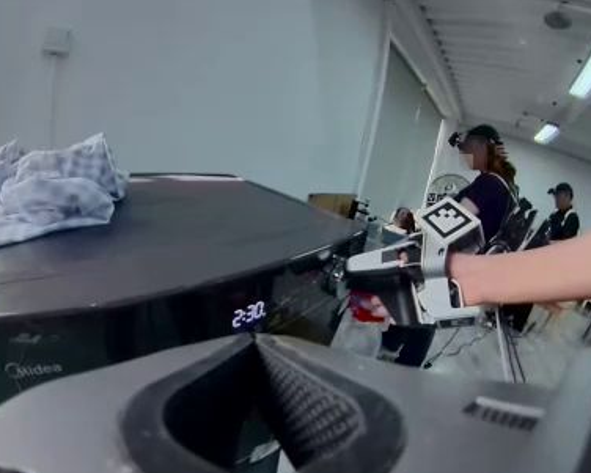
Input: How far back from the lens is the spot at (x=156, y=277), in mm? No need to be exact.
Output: 176 mm
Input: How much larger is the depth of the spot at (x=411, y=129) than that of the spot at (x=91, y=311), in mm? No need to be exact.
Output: 2631 mm
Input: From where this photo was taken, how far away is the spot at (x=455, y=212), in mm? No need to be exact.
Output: 295 mm
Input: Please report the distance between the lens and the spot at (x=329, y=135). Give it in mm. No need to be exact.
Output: 1417 mm
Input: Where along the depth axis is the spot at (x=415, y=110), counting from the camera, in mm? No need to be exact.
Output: 2723 mm
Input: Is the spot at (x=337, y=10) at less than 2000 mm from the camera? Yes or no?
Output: yes
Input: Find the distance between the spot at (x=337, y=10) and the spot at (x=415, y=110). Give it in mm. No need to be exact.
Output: 2126 mm
